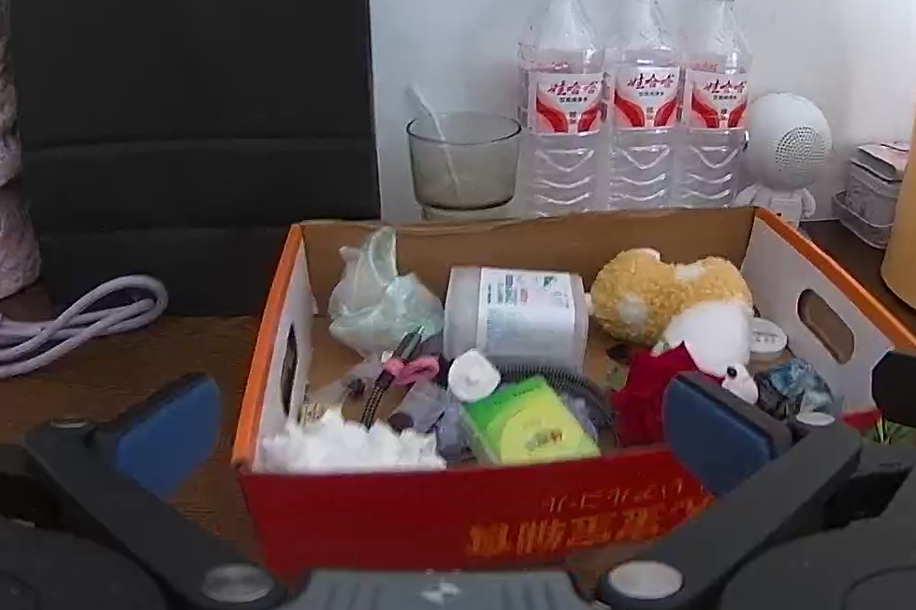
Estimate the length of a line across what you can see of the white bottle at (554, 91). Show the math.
Real size ≈ 6.1 cm
Edges: (520, 91), (603, 91)
Size in the image = 603 - 520 = 83 px
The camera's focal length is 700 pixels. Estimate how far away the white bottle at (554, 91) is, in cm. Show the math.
Depth = focal length · real size / size in the image = 700 · 6.1 / 83 = 51.4 cm
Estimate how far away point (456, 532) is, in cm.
26.5
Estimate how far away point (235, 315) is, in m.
0.48
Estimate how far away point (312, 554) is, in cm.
26.7
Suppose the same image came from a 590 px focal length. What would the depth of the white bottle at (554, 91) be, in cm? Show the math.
Depth = focal length · real size / size in the image = 590 · 6.1 / 83 = 43.4 cm
